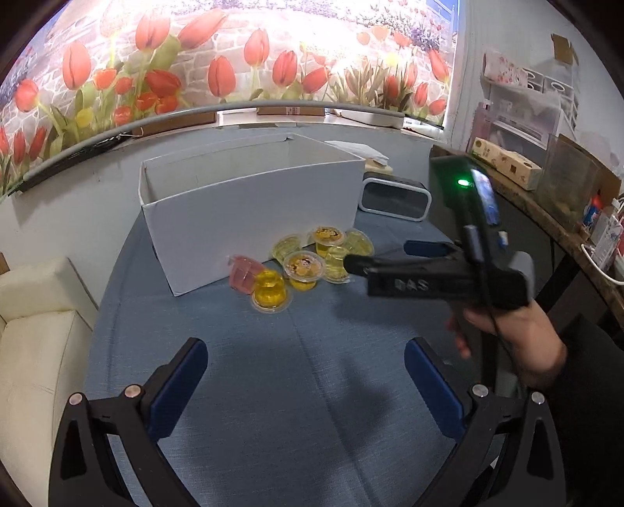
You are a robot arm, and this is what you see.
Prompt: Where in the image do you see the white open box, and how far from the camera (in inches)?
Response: (250, 218), 10 inches

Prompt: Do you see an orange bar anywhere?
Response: no

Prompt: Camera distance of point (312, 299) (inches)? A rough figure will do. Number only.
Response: 11

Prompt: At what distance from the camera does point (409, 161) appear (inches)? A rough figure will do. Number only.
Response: 26

